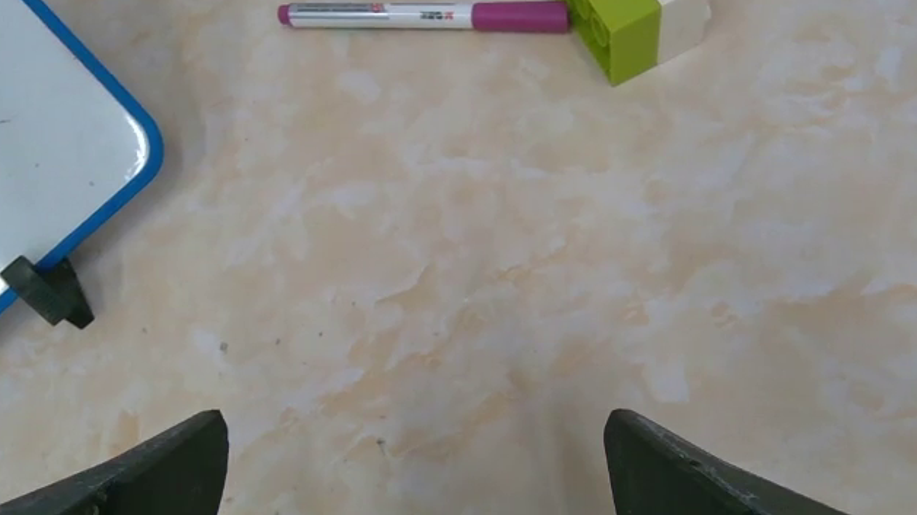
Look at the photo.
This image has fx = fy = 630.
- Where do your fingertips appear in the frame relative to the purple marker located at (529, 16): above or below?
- below
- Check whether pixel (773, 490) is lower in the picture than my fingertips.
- yes
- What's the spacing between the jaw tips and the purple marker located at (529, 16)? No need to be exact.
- 8 in
